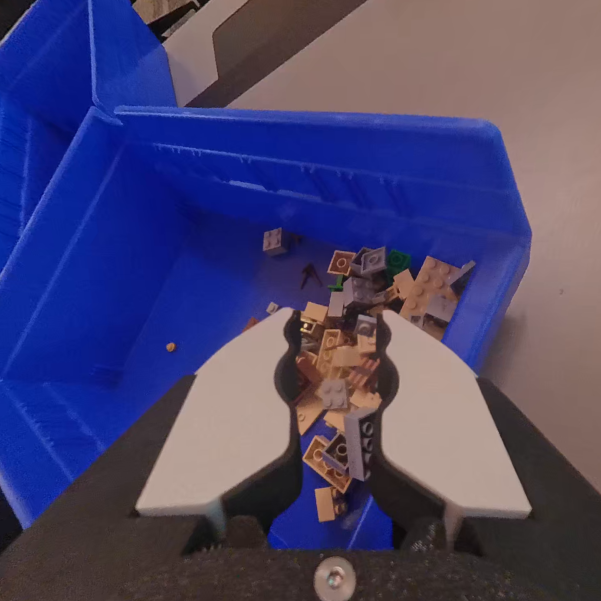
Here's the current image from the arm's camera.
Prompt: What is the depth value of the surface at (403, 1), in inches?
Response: 12.0

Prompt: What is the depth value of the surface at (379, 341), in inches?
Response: 4.5

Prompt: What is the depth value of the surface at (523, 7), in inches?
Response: 9.4

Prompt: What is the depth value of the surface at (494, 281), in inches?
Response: 5.4

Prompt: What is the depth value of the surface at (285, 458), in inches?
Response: 2.7

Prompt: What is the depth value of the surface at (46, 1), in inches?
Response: 18.0

